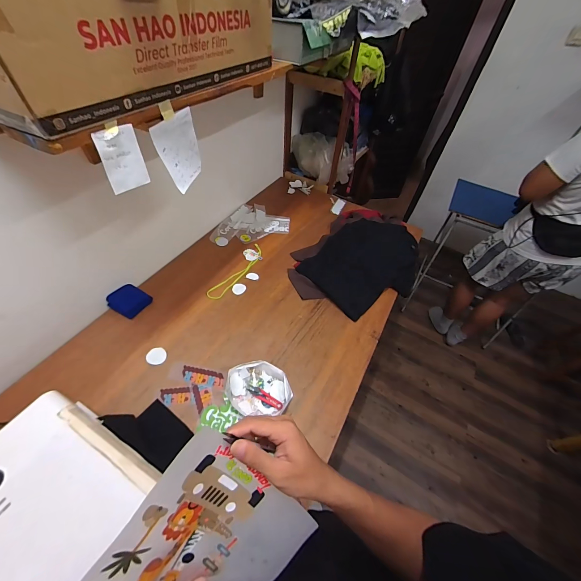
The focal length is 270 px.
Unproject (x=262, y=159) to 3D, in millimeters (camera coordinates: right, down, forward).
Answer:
(-152, -705, 1441)

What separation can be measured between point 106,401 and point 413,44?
227.7cm

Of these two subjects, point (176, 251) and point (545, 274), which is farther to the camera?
point (545, 274)

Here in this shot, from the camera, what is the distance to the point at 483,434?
1.603m

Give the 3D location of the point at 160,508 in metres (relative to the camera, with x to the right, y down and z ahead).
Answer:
(-0.119, 0.199, 0.245)

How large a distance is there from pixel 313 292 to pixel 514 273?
3.589ft

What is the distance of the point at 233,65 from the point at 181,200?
53.1 centimetres

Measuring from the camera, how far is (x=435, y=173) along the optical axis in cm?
229.1

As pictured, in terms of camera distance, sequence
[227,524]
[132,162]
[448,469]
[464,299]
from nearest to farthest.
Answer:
1. [227,524]
2. [132,162]
3. [448,469]
4. [464,299]

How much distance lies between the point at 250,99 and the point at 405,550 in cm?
147.0

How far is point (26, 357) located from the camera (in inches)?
31.90

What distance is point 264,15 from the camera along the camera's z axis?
0.657 metres

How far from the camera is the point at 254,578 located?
1.004 ft

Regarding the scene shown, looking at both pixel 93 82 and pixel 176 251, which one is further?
pixel 176 251

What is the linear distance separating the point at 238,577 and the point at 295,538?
0.074 metres

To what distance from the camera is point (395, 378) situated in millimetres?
1728

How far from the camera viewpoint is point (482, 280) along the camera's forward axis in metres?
1.501

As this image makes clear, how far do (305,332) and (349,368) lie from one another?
0.643ft

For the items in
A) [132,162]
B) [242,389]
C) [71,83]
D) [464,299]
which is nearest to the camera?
[71,83]

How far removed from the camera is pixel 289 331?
991 mm

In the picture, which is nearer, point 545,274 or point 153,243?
point 153,243

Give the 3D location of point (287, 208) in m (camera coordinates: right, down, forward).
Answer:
(-0.016, -0.447, 1.471)

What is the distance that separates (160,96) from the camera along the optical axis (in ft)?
1.708
